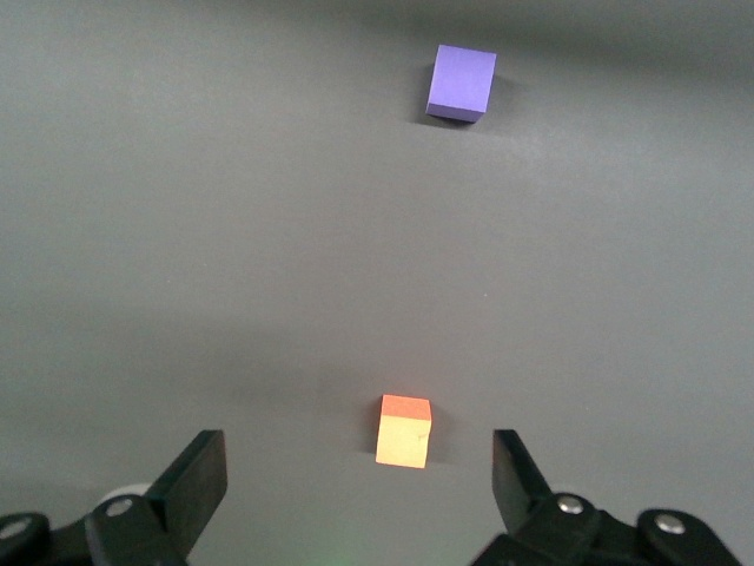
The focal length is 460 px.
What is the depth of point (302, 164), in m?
0.550
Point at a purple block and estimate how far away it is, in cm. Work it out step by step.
Pixel: (460, 81)
Opposite edges: (431, 78), (490, 89)
Size in the image = √((490 − 431)² + (89 − 78)²) = 60 px
Physical size ≈ 6.3 cm
Depth = focal length × physical size ÷ size in the image = 460 × 6.3 ÷ 60 = 48.3 cm
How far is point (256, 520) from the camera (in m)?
0.631
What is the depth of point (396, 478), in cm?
61.2
